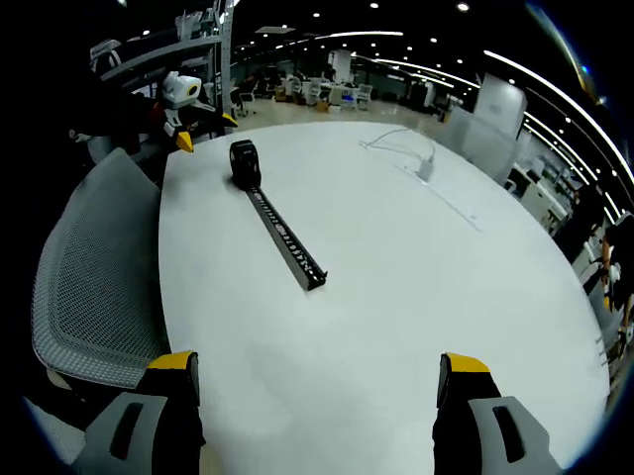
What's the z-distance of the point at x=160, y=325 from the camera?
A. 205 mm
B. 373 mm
A
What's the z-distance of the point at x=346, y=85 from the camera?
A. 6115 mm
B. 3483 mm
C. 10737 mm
B
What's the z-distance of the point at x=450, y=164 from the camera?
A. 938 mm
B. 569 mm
B
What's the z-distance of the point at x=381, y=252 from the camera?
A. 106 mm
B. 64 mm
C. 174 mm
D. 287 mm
D
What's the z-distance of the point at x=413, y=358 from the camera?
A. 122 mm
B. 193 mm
B
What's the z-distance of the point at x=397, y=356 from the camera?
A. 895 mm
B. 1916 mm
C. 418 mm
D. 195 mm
D
